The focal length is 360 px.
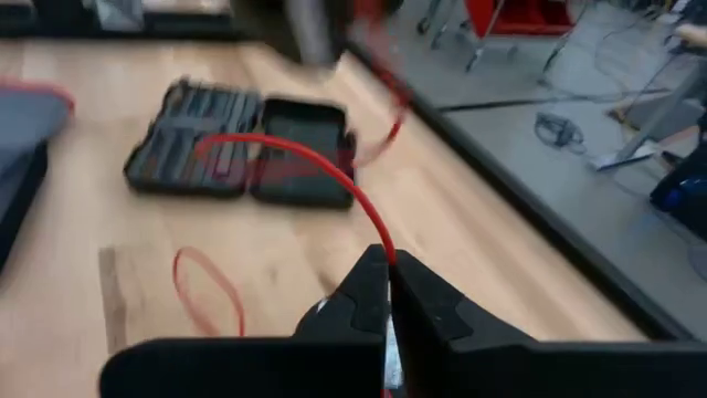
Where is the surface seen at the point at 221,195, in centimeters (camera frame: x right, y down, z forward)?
(-10.9, -0.5, 29.0)

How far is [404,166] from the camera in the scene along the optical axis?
1.276ft

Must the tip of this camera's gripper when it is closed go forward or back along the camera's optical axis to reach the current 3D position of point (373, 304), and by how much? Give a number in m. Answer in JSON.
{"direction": "back", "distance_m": 0.040}

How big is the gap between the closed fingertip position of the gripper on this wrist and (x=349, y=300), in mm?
40

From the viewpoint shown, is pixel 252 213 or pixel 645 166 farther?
pixel 645 166

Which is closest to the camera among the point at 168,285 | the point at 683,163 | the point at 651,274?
the point at 168,285

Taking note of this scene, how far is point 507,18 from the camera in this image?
2.727m

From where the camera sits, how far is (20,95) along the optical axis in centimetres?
29.8

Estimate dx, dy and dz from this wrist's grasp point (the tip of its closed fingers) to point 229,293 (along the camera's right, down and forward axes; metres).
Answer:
(-0.095, 0.043, 0.130)

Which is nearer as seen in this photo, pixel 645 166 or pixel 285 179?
pixel 285 179

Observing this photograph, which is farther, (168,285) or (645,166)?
(645,166)

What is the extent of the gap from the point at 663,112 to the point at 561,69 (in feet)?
4.705

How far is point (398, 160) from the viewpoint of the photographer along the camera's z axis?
39.3 cm

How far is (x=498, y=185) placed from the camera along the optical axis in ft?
1.264

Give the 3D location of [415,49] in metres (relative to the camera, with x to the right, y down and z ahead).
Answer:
(0.490, -1.232, 2.899)

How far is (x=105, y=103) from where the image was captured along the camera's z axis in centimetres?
35.3

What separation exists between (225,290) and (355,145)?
0.605 ft

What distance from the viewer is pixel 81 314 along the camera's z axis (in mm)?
209

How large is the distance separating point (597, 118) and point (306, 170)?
3.092 metres

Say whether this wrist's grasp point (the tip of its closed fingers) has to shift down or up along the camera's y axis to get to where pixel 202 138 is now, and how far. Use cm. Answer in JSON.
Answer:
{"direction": "up", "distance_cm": 7.4}

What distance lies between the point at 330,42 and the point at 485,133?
2223 millimetres

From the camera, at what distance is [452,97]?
7.877ft

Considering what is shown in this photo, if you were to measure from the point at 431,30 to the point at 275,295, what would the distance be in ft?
11.402

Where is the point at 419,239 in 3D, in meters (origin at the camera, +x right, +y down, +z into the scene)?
(0.056, 0.033, 0.315)

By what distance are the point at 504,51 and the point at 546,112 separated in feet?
3.446

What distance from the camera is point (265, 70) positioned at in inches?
18.69

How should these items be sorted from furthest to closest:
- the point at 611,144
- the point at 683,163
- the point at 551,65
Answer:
the point at 551,65 → the point at 611,144 → the point at 683,163
